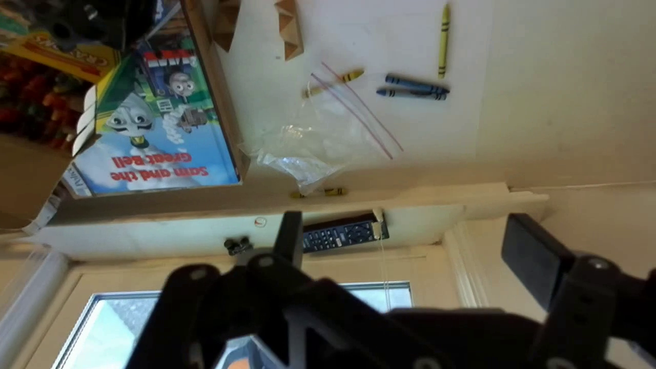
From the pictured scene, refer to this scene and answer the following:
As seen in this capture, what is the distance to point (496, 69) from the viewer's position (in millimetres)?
457

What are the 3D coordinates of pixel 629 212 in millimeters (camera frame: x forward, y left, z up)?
(535, -426, -38)

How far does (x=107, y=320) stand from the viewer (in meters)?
0.571

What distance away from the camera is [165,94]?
16.18 inches

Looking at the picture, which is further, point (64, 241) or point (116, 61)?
point (64, 241)

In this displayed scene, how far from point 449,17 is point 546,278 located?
36.7 cm

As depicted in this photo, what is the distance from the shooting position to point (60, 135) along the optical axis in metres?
0.430

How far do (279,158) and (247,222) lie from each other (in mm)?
108

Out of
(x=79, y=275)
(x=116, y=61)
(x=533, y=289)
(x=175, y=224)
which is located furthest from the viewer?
(x=79, y=275)

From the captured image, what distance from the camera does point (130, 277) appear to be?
0.592 metres

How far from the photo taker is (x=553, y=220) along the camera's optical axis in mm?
540

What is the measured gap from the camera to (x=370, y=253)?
57.5cm

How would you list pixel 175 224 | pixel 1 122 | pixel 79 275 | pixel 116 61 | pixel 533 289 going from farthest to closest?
1. pixel 79 275
2. pixel 175 224
3. pixel 1 122
4. pixel 116 61
5. pixel 533 289

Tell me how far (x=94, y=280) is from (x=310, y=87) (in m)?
0.461

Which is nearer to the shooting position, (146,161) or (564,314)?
(564,314)

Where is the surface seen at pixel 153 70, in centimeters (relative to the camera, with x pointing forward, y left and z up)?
(39.3, 18.4, 12.0)

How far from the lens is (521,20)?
42.0 centimetres

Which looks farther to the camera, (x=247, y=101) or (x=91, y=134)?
(x=247, y=101)

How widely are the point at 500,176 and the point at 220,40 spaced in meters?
0.434

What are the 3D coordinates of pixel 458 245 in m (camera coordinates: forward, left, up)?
(0.519, -0.178, -0.082)

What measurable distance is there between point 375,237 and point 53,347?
0.481 meters

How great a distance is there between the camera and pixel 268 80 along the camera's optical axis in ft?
1.526

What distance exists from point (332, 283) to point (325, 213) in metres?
0.434
